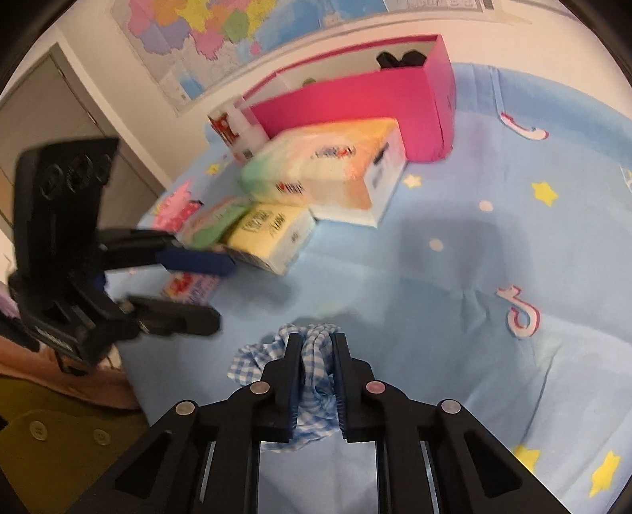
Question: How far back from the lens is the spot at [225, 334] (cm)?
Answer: ~17.4 centimeters.

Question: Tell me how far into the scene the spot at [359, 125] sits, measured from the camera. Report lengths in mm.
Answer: ~177 millimeters.

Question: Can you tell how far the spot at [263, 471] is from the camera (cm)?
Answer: ~9.9 centimeters.

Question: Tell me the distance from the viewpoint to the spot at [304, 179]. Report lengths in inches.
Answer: ~6.6 inches.

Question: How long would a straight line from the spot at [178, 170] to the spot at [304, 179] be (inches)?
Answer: ~50.3 inches.

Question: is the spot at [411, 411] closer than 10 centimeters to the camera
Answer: Yes.

